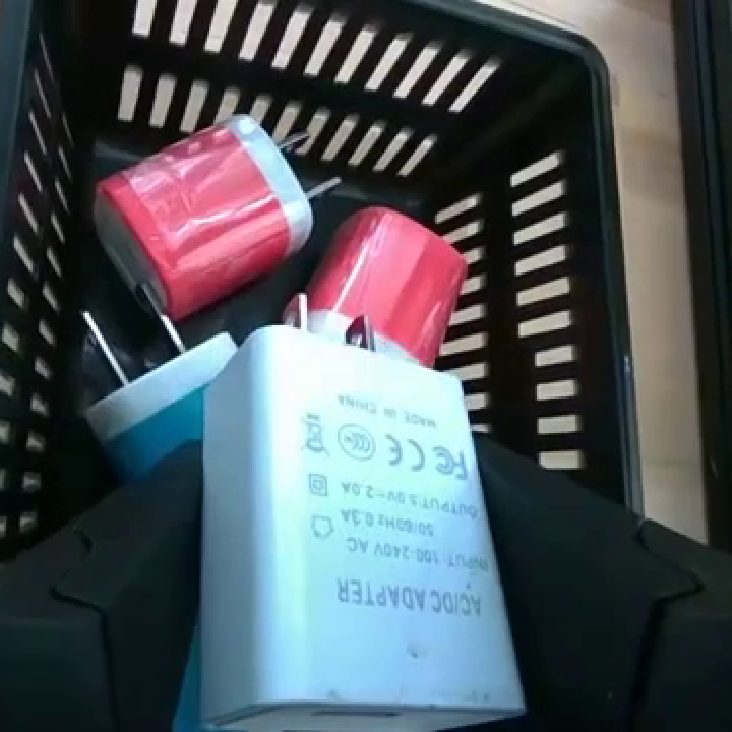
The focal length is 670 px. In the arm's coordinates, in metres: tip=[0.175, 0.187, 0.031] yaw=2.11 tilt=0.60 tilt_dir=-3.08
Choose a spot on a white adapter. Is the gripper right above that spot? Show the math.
White adapter: pixel (348, 531)
Spot straight below the gripper: (349, 475)
Error right in the picture ≈ -0.011 m
Error up in the picture ≈ -0.006 m
Picture right, in the arm's axes = (cos(yaw), sin(yaw)) = (cos(2.11), sin(2.11)) = (-0.513, 0.858)
Picture up, in the arm's axes = (-sin(yaw), cos(yaw)) = (-0.858, -0.513)
Move = error right × picture right + error up × picture up = -0.011 × (-0.513, 0.858) + (-0.006) × (-0.858, -0.513) = (0.011, -0.006) m
Goal = tip + move = (0.175, 0.187) + (0.011, -0.006) = (0.186, 0.181) m
Length of the move = √(0.011² + (-0.006)²) = 0.013 m
Lined up (within 0.02 m)? 0.013 < 0.02, so yes
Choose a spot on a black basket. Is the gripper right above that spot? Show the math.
Black basket: pixel (35, 265)
Spot straight below the gripper: (349, 475)
Error right in the picture ≈ -0.052 m
Error up in the picture ≈ 0.034 m
Picture right, in the arm's axes = (cos(yaw), sin(yaw)) = (cos(2.11), sin(2.11)) = (-0.513, 0.858)
Picture up, in the arm's axes = (-sin(yaw), cos(yaw)) = (-0.858, -0.513)
Move = error right × picture right + error up × picture up = -0.052 × (-0.513, 0.858) + 0.034 × (-0.858, -0.513) = (-0.002, -0.062) m
Goal = tip + move = (0.175, 0.187) + (-0.002, -0.062) = (0.173, 0.125) m
Length of the move = √((-0.002)² + (-0.062)²) = 0.062 m
Lined up (within 0.02 m)? 0.062 ≥ 0.02, so no
